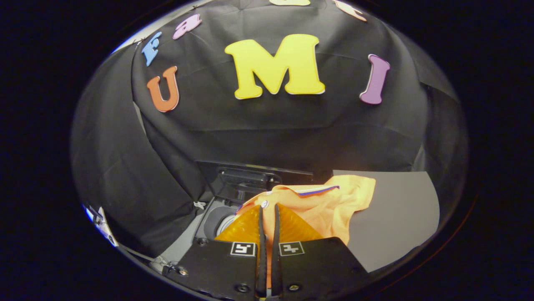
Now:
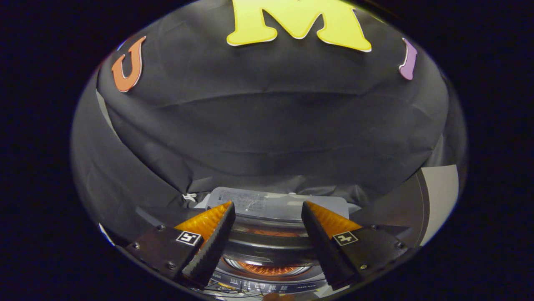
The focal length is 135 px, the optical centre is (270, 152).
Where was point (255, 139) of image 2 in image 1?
[254, 159]
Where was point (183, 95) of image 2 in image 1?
[209, 126]
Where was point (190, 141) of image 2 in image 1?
[209, 157]
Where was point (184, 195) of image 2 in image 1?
[195, 203]
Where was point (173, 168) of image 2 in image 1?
[191, 177]
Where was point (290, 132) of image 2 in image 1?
[277, 154]
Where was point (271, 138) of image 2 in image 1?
[265, 158]
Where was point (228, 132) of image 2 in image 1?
[237, 153]
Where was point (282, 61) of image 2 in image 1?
[266, 110]
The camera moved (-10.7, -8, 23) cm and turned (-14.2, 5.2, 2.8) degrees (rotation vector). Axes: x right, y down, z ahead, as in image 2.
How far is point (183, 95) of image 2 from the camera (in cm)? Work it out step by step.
Same point in image 1: (209, 126)
Lens distortion: too large to triangulate
Depth ≈ 33.1 cm
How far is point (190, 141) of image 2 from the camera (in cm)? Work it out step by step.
Same point in image 1: (209, 157)
Lens distortion: too large to triangulate
Depth ≈ 53.5 cm
